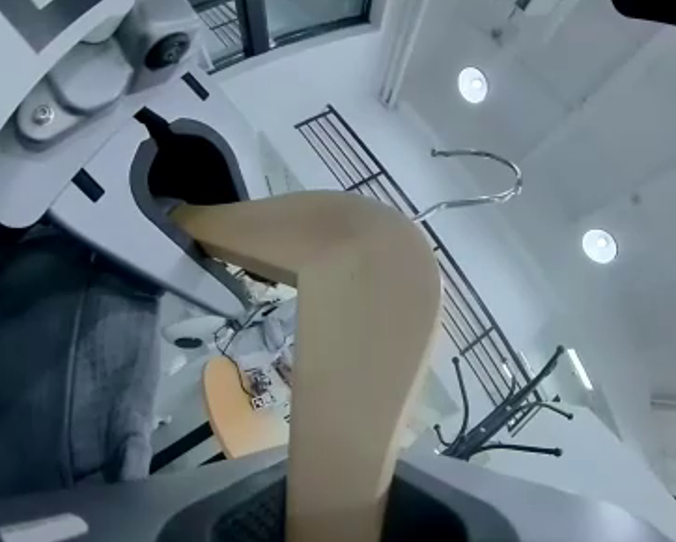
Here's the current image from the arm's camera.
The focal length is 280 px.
Do you think point (122, 251) or point (381, 484) is closer to the camera?
point (381, 484)

Need depth of point (260, 443) from the camera.
about 1.20 m

Depth of point (413, 187) from the viewer?
about 4.61 m

Depth estimate for point (499, 393), please.
about 3.64 m

Which of the two, point (394, 369) or point (516, 217), is further from the camera?
point (516, 217)

